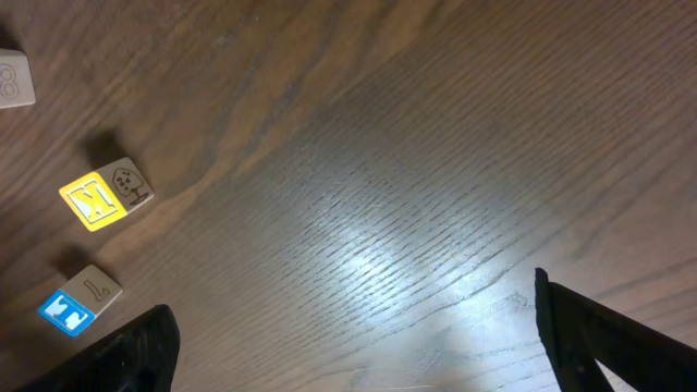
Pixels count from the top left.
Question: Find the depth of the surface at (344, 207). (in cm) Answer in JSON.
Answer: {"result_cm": 23.1}

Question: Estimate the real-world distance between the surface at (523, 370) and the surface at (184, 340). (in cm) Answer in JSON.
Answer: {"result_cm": 26.9}

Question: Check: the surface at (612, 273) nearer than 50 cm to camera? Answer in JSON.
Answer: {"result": true}

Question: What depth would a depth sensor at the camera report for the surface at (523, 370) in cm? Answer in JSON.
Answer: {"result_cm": 27.5}

